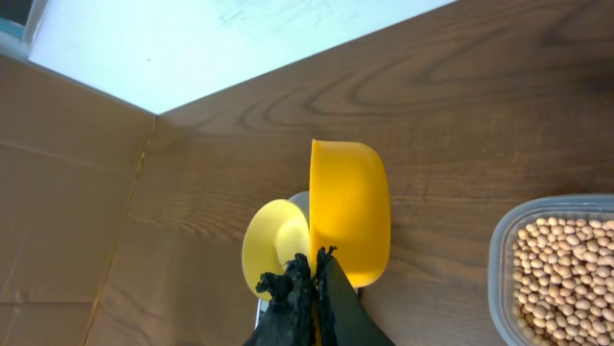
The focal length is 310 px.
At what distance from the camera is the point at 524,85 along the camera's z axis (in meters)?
0.318

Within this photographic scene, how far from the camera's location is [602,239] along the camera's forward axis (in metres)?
0.211

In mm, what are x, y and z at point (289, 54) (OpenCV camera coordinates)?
(-27, -213, 567)

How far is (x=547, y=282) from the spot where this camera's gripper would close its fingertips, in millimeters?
218

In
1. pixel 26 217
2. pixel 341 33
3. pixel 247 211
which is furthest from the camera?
pixel 26 217

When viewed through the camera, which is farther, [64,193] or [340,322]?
[64,193]

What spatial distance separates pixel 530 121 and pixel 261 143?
41.7 centimetres

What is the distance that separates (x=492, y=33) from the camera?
0.355 m

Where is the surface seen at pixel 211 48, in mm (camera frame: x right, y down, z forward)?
(-178, -236, 597)

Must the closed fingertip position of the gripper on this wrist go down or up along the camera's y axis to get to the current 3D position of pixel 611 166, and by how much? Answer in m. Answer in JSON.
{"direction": "up", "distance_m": 0.039}

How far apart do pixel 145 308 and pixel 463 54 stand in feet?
2.592

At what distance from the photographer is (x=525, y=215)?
0.229 metres

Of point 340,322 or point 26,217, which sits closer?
point 340,322

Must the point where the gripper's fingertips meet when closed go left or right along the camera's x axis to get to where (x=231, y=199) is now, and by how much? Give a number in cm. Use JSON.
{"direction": "left", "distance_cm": 13.9}

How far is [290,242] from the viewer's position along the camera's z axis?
409 mm

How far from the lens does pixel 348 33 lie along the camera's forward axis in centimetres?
48.9

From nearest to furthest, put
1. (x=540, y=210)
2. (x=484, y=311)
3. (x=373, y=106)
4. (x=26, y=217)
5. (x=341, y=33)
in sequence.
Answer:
(x=540, y=210) < (x=484, y=311) < (x=373, y=106) < (x=341, y=33) < (x=26, y=217)

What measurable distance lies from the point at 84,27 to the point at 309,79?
0.468 m

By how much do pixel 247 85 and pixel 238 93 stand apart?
33mm

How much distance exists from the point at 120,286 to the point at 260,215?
26.00 inches

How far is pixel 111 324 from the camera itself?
2.625 ft

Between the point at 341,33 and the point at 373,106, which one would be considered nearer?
the point at 373,106

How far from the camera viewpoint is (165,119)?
0.968 meters

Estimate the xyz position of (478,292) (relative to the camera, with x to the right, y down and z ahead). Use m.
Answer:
(0.164, 0.114, 0.291)

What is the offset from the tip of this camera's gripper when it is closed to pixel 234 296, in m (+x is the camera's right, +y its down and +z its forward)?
(-0.115, 0.173, 0.421)

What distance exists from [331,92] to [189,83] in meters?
0.426

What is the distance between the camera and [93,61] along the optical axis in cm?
74.6
